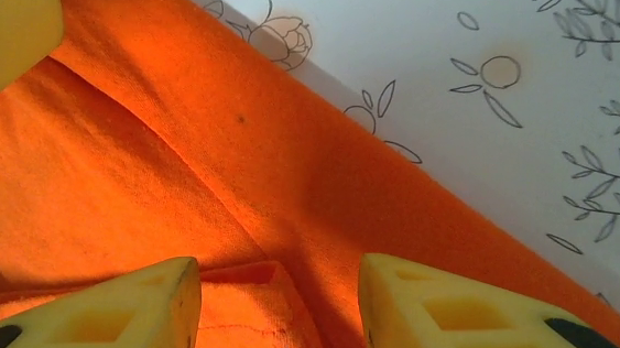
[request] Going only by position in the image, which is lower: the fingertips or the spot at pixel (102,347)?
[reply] the spot at pixel (102,347)
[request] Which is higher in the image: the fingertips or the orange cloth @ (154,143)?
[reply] the orange cloth @ (154,143)
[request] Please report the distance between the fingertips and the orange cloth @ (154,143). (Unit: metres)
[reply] 0.059 m
